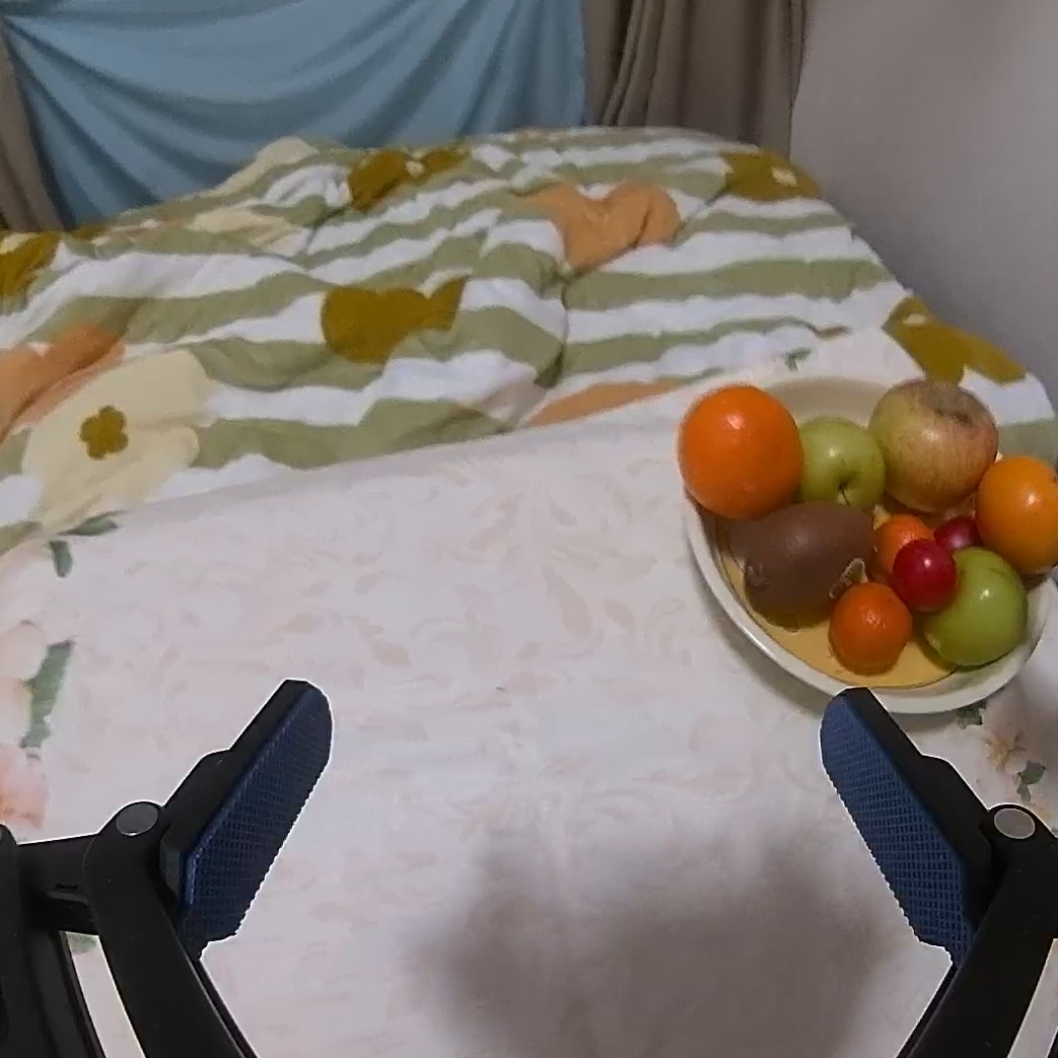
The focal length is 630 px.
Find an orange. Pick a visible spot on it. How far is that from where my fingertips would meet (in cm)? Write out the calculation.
Where the fingertips would meet: pixel (578, 677), depth ≈ 13.1 cm
Orange: pixel (737, 436), depth ≈ 24.8 cm
Forward = object depth - fingertip depth = 24.8 - 13.1 = 11.7 cm
Right of the fingertips ≈ 6.5 cm
Down from the fingertips ≈ -6.7 cm
Distance = √(forward² + right² + down²) = √(11.7² + 6.5² + (-6.7)²) = 15.0 cm
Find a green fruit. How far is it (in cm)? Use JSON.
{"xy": [986, 620], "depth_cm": 22.6}
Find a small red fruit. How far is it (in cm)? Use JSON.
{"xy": [924, 569], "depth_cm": 23.3}
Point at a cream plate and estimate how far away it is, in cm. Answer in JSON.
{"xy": [812, 396], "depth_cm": 33.3}
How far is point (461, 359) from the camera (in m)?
0.576
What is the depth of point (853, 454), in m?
0.272
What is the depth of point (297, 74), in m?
1.023
